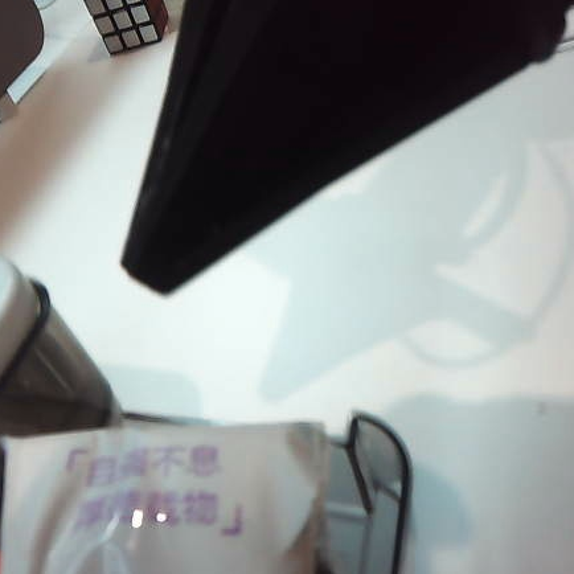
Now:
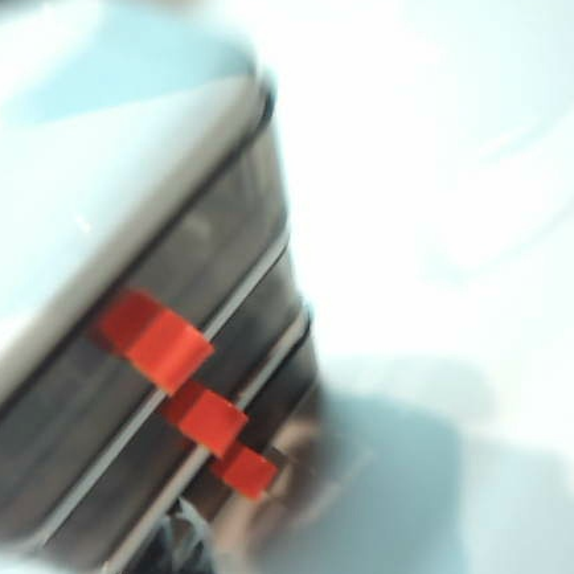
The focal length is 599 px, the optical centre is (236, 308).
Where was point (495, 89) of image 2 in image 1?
[302, 223]
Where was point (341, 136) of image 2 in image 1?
[183, 298]
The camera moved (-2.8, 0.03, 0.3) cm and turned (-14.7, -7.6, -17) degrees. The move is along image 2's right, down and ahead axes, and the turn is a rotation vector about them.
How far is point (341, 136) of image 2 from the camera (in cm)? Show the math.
Match in image 1: (183, 298)
Lens distortion: small
Without the rotation = (183, 298) rotated by (14.7, 7.6, 17) degrees = (290, 139)
Parallax in x = 290 - 341 = -51 px
Pixels from centre = 290 - 236 = 54 px
Depth = (focal length × move right - pixels from centre × move ahead) / parallax = (599 × (-2.8) - 54 × 0.3) / (-51) = (-1677.2 - 16.2) / (-51) = -1693.4 / (-51) = 33.2 cm
